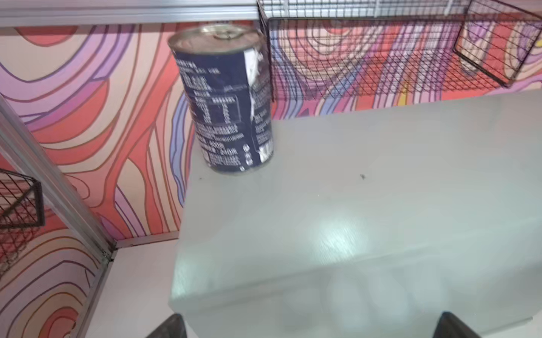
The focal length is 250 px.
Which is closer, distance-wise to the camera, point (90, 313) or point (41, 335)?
point (41, 335)

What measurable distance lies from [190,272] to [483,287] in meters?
0.316

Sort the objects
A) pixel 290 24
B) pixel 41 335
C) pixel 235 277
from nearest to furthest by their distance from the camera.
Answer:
1. pixel 235 277
2. pixel 290 24
3. pixel 41 335

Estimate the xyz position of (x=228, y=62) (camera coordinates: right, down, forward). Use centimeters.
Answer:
(-3.0, -7.3, 20.0)

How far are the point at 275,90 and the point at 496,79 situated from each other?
1.248ft

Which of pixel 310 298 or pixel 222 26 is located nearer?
pixel 310 298

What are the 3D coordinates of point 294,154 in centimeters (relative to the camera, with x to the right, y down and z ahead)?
(2.7, -1.5, 27.8)

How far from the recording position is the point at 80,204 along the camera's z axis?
62.1 cm

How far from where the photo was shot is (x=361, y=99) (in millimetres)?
545

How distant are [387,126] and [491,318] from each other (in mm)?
346

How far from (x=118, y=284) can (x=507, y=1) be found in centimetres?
92.1

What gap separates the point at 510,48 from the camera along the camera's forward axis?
1.617ft

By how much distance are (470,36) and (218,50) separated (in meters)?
0.558

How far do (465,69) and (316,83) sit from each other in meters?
0.339

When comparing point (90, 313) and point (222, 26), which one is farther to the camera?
point (90, 313)

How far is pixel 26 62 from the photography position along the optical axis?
0.470m

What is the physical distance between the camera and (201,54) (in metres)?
0.196

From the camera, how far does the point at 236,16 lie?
0.414 meters

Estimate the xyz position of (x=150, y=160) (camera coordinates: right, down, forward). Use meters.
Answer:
(-0.250, -0.014, 0.588)

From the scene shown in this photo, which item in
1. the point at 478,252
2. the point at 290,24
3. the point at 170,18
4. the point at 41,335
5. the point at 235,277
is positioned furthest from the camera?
the point at 41,335

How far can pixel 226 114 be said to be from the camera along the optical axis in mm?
221

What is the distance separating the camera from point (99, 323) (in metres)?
0.529

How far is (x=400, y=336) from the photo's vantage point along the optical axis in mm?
308
